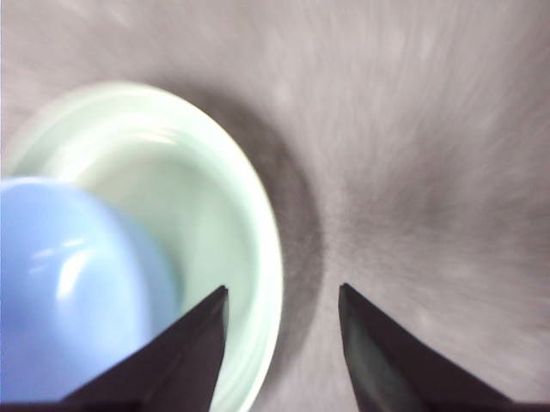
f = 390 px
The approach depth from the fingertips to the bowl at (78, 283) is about 8.6cm.
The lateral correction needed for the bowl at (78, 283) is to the left.
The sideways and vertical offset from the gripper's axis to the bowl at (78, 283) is 11.6cm to the left and 5.0cm down.
